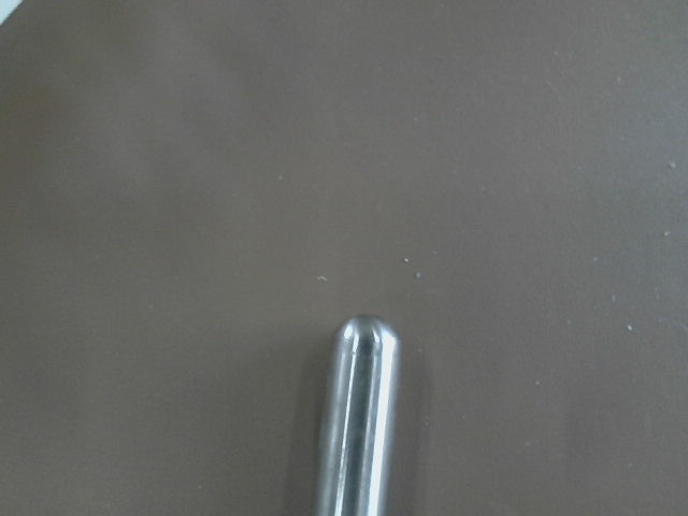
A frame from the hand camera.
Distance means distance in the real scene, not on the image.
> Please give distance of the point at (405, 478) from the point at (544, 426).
5.2 centimetres
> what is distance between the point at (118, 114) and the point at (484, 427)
18.1 centimetres
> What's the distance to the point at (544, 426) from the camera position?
17.5 centimetres
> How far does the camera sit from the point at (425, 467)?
17.4 centimetres
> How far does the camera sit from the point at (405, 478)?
17.3 centimetres
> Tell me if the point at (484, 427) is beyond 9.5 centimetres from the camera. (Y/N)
Y
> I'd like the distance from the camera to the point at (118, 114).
19.6 centimetres
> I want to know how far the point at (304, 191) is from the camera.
18.9 centimetres
